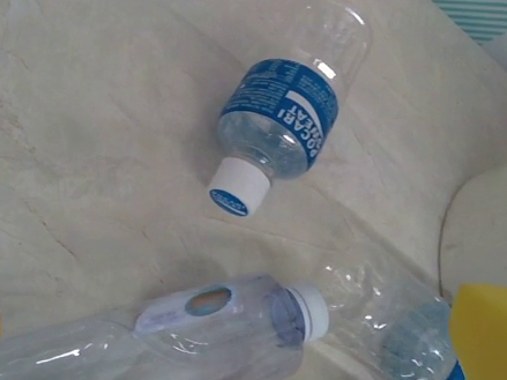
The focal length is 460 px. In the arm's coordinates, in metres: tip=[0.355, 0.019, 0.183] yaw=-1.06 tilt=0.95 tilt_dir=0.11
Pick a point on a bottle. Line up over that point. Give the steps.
Bottle: pixel (278, 117)
Going straight down, the gripper lands at: (66, 317)
Offset right in the picture ≈ 0.088 m
Offset up in the picture ≈ 0.101 m
Picture right, in the arm's axes = (cos(yaw), sin(yaw)) = (cos(-1.06), sin(-1.06)) = (0.489, -0.872)
Picture up, in the arm's axes = (-sin(yaw), cos(yaw)) = (0.872, 0.489)
Move = offset right * picture right + offset up * picture up = 0.088 * (0.489, -0.872) + 0.101 * (0.872, 0.489) = (0.131, -0.027) m
New position = tip + move = (0.355, 0.019) + (0.131, -0.027) = (0.486, -0.008) m
Distance to move = sqrt(0.131^2 + (-0.027)^2) = 0.134 m
Already lined up (within 0.02 m)? 0.134 >= 0.02, so no
